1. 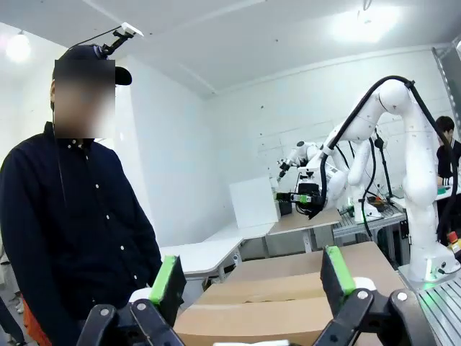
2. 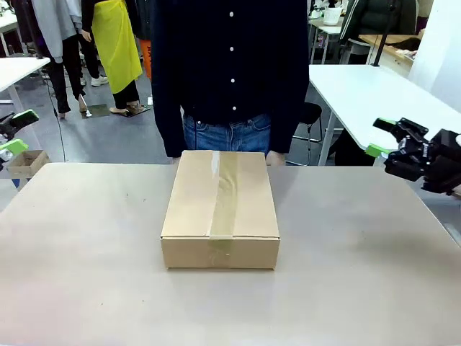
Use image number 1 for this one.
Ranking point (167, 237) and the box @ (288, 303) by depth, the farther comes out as point (167, 237).
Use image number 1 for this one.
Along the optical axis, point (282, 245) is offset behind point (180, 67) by 0.79 m.
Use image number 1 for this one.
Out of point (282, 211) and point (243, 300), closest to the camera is point (243, 300).
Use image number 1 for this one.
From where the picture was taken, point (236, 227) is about 2.72 m away.
